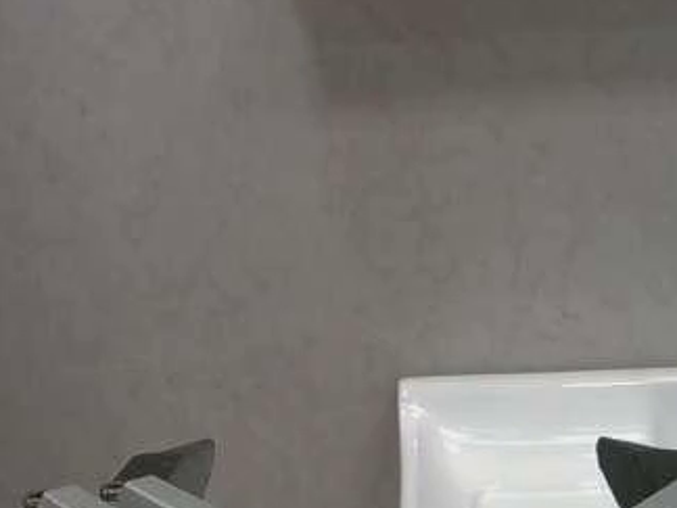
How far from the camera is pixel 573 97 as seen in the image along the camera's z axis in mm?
658

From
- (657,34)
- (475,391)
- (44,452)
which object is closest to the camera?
(657,34)

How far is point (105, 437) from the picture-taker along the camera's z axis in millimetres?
765

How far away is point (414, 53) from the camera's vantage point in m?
0.658

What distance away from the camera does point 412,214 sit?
0.691 meters

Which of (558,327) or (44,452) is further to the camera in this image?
(44,452)

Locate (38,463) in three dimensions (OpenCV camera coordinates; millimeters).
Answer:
(-281, 196, 776)

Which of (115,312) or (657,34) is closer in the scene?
(657,34)

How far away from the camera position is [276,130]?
681 millimetres

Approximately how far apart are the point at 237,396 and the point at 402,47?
0.337 metres

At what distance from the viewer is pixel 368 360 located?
0.726m

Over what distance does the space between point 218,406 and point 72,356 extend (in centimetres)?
13.8

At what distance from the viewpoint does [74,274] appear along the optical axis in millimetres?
725

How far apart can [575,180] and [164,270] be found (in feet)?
1.171

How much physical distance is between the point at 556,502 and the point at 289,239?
1.002ft

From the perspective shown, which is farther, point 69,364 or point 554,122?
point 69,364

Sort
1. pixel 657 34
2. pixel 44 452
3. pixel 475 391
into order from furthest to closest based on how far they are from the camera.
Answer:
pixel 44 452
pixel 475 391
pixel 657 34

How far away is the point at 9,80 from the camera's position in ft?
2.251

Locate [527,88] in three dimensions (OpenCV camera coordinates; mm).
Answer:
(152, -132, 659)

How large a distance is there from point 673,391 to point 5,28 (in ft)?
2.069

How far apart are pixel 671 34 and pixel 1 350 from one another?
63.2cm

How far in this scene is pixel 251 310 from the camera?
722 millimetres

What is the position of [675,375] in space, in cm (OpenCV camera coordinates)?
(28.9, 10.4, 69.3)
